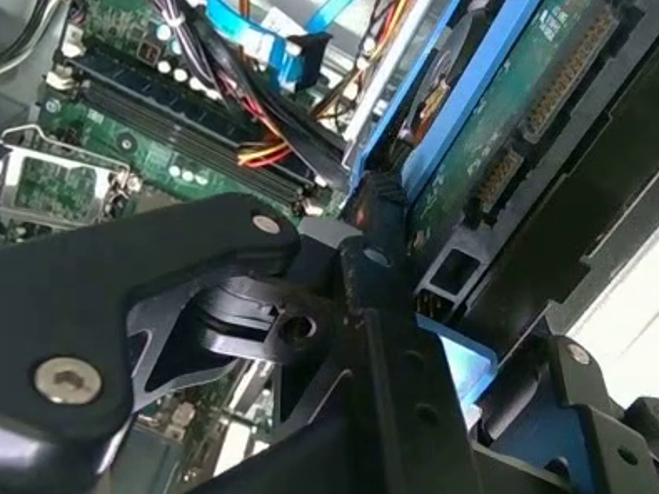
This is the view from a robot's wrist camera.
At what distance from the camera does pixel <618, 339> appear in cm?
44.0 centimetres.
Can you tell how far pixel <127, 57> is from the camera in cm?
36.6 centimetres.
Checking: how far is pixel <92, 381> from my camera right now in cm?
6.9 centimetres.
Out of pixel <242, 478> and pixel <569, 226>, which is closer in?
Pixel <242, 478>.
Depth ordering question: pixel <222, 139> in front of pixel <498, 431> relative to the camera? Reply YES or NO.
NO.
